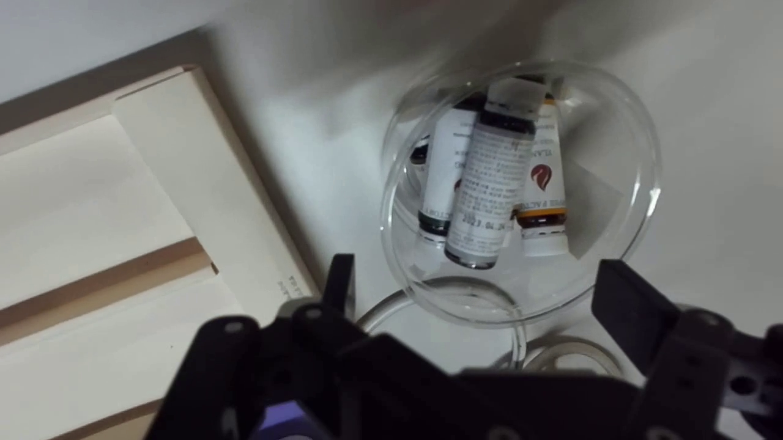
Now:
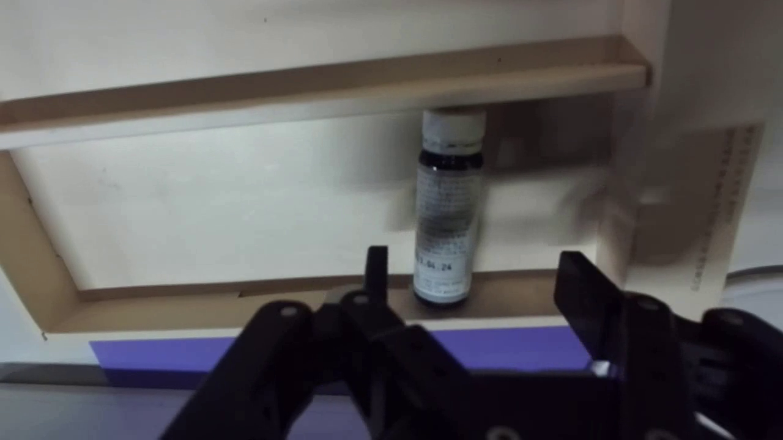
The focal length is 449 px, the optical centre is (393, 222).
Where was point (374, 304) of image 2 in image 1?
on the gripper
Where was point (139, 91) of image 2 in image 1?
out of view
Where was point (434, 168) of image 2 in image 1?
moved
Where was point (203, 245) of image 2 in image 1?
[6, 422]
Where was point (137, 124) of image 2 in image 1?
out of view
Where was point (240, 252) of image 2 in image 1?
[36, 416]
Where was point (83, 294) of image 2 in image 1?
out of view
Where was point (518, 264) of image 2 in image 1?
hidden
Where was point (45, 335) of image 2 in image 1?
out of view
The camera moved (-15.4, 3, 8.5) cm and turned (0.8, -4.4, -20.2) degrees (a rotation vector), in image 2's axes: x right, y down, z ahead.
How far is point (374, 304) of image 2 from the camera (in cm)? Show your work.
Same point in image 1: it moves with the camera, so can't triangulate
Depth ≈ 12.0 cm
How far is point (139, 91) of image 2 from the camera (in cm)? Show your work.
Same point in image 1: out of view, so can't triangulate
Depth ≈ 17.2 cm
